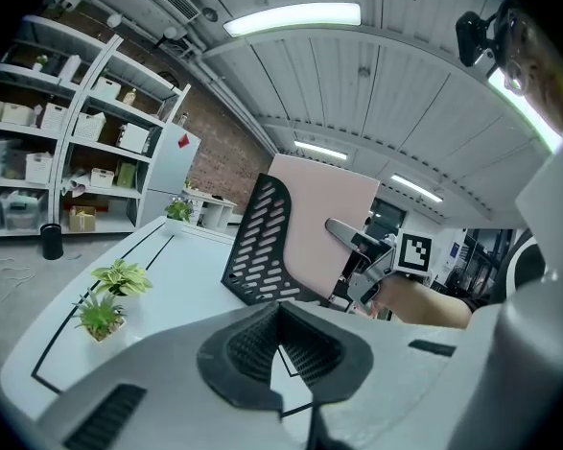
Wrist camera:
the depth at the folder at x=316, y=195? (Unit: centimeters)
28.9 cm
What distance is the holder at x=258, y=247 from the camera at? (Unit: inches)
13.4 in
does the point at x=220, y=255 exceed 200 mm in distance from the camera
Yes
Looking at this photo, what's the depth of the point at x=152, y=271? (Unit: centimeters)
27.3 cm
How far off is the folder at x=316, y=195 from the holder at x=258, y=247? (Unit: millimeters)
176 mm
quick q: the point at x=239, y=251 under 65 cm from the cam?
Yes
